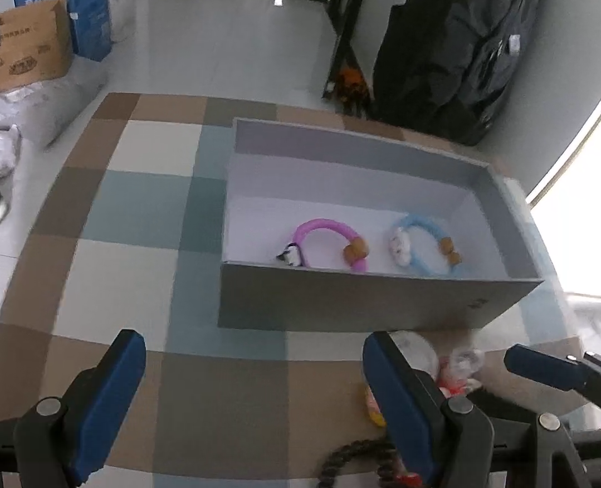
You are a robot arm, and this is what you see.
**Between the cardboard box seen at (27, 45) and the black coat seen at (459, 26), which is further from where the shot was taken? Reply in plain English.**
From the camera's viewpoint, the farther of the black coat seen at (459, 26) and the cardboard box seen at (27, 45) is the cardboard box.

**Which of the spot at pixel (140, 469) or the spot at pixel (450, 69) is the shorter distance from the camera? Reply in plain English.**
In this photo, of the spot at pixel (140, 469) and the spot at pixel (450, 69), the one closer to the camera is the spot at pixel (140, 469).

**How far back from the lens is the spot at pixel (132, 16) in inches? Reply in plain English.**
Measured from the camera, the spot at pixel (132, 16) is 47 in away.

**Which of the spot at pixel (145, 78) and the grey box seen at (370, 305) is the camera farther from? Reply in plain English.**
For the spot at pixel (145, 78) versus the grey box seen at (370, 305), the deeper object is the spot at pixel (145, 78).

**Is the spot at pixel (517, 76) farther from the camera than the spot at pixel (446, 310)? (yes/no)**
Yes.

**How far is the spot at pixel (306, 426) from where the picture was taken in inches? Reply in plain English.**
Along the camera's viewing axis, the spot at pixel (306, 426) is 6 in out.

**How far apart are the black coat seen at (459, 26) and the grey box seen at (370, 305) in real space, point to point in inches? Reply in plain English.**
The estimated distance from the grey box seen at (370, 305) to the black coat seen at (459, 26) is 17 in.

